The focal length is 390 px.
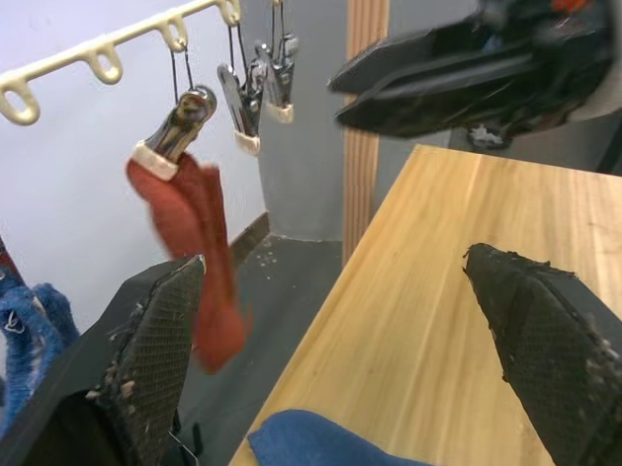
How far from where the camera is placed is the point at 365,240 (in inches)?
17.81

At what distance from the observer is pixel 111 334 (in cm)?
6.4

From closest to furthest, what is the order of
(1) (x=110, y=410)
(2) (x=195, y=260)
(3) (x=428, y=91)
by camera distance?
1. (1) (x=110, y=410)
2. (2) (x=195, y=260)
3. (3) (x=428, y=91)

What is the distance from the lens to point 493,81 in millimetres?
133

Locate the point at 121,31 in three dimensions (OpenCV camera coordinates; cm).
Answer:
(-7.5, -8.0, 15.1)

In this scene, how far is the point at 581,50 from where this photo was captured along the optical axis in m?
0.130

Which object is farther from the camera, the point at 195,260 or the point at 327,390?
the point at 327,390

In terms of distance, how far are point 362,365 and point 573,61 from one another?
10.16 inches

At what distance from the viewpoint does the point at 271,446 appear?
272mm

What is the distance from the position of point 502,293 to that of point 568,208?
17.98 inches

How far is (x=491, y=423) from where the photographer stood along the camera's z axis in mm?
280

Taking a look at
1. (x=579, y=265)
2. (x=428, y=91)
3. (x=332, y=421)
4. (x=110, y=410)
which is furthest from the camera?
(x=579, y=265)

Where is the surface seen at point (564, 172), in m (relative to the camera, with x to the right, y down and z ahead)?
(0.338, -0.081, 0.517)

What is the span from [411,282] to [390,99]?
0.284m

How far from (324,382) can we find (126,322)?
0.271 meters

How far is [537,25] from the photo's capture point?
0.444 feet

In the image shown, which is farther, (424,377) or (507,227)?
(507,227)

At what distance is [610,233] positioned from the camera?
1.384ft

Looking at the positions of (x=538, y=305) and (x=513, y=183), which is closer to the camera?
(x=538, y=305)

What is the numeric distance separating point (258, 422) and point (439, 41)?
271 millimetres

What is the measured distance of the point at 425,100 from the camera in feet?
0.446

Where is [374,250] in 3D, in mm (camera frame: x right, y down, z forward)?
(70, 19, 436)

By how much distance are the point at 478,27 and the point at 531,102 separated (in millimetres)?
42
